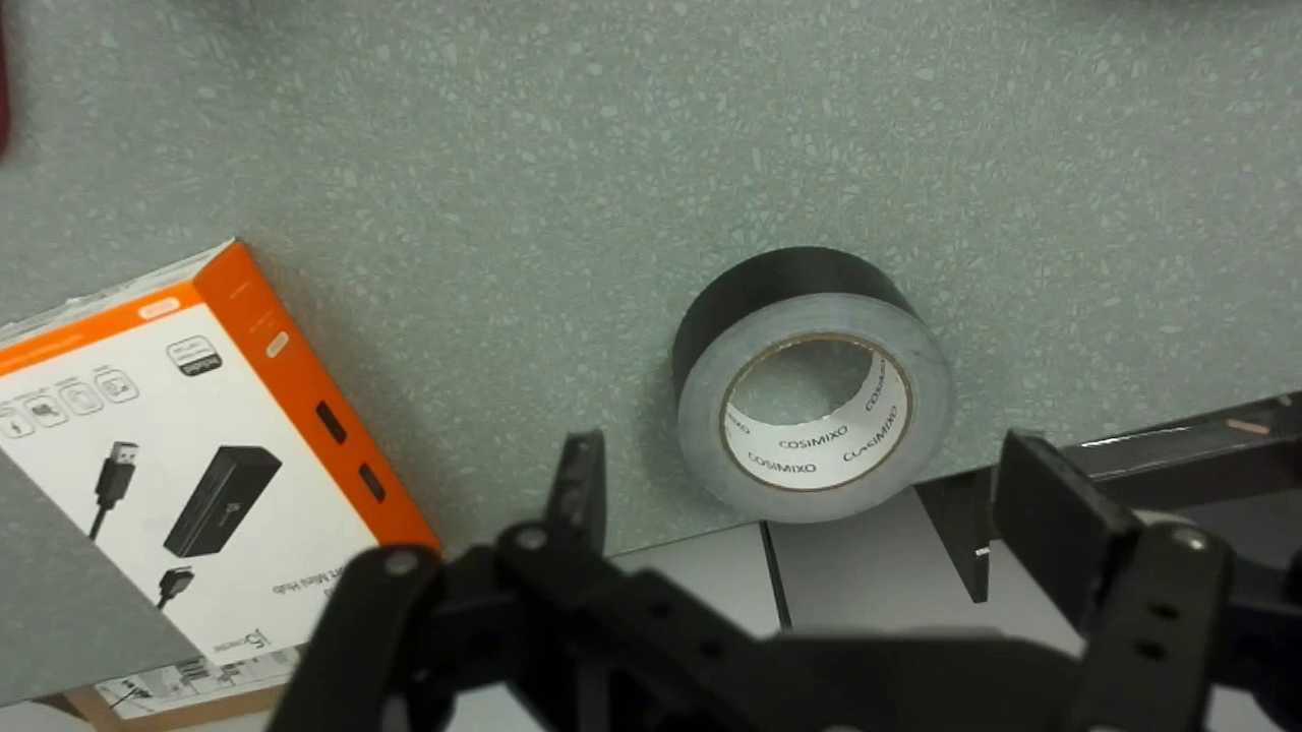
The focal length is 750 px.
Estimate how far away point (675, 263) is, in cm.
33.5
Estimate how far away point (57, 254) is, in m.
0.33
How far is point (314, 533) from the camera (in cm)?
35.6
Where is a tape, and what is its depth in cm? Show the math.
Pixel: (807, 471)
Endpoints: (801, 247), (825, 519)
Size in pixels = √((825 − 801)² + (519 − 247)²) = 273 px
Actual size ≈ 12.6 cm
Depth = focal length × actual size / size in pixels = 750 × 12.6 / 273 = 34.6 cm
